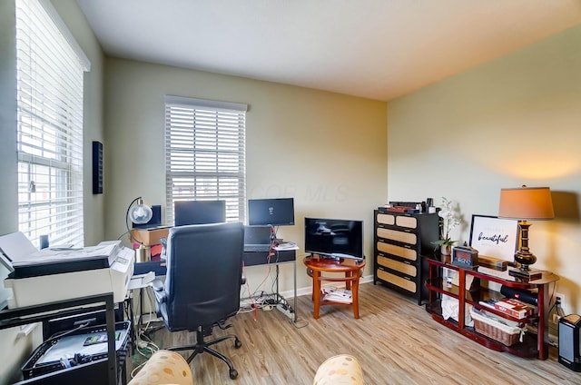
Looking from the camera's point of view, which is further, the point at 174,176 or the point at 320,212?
the point at 320,212

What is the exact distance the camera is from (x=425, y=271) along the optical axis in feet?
10.0

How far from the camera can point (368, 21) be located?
2096mm

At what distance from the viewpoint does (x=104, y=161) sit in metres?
2.57

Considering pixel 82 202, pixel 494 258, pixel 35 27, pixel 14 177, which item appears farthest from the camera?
pixel 494 258

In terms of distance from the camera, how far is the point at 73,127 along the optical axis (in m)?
1.85

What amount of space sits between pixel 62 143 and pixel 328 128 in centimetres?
285

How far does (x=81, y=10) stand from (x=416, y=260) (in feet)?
12.9

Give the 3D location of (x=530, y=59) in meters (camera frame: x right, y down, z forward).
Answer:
(2.29, -1.27, 2.47)

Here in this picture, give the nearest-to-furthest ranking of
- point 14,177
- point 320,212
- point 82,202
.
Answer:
point 14,177, point 82,202, point 320,212

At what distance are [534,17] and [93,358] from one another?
371 centimetres

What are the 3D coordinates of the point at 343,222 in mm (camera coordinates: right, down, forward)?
(619, 355, 3016)

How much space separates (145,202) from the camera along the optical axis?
2715 mm

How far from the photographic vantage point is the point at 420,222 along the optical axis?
3031 millimetres

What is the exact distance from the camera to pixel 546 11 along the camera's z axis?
199 centimetres

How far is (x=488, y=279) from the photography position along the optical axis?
228cm

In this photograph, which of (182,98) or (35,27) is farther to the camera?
(182,98)

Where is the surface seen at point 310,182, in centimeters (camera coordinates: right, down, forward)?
(26, -14, 350)

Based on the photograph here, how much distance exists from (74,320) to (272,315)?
5.99 ft

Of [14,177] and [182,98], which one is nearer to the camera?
[14,177]

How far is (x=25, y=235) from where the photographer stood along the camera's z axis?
1.26 metres

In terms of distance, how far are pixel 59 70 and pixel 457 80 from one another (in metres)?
3.79

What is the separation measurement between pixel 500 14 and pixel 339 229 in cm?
233
